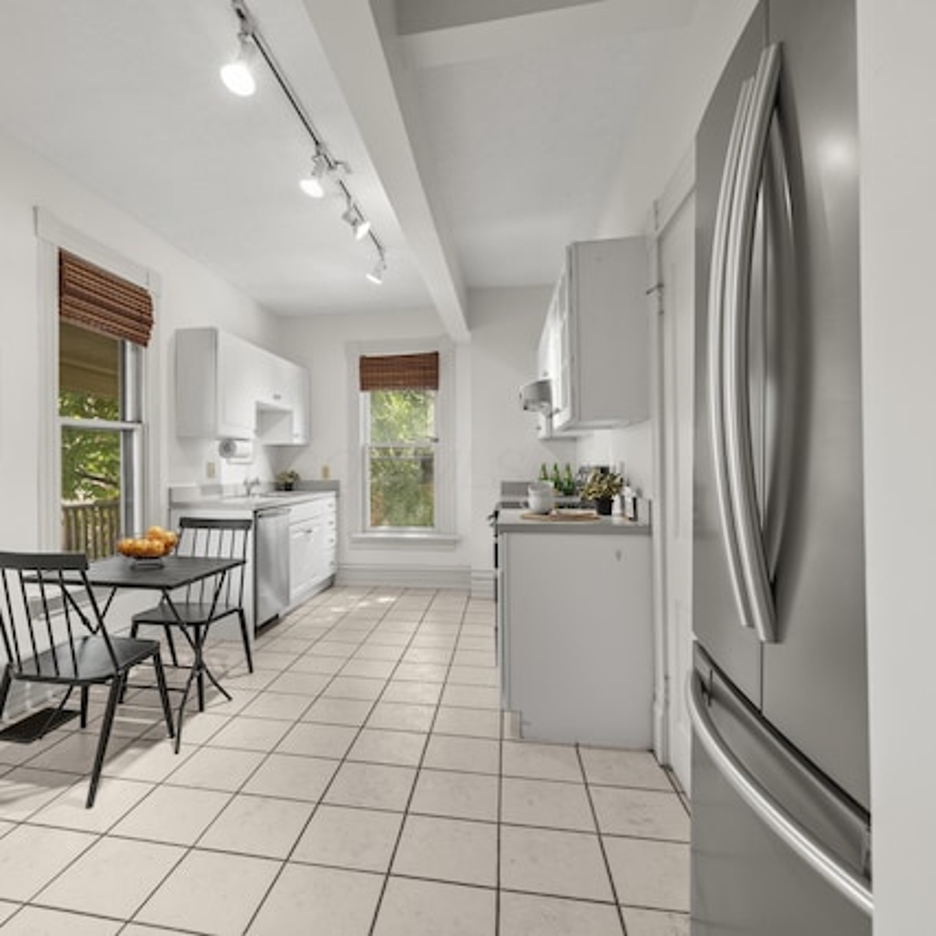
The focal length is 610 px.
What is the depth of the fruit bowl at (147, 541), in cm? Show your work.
Edges: (117, 549), (177, 539)
Real span ≈ 29.0 cm
Span in pixels = sqrt((177 - 117)^2 + (549 - 539)^2) = 61 px
Distance from the camera = focal length * real span / span in pixels = 610 * 29.0 / 61 = 290.0 cm
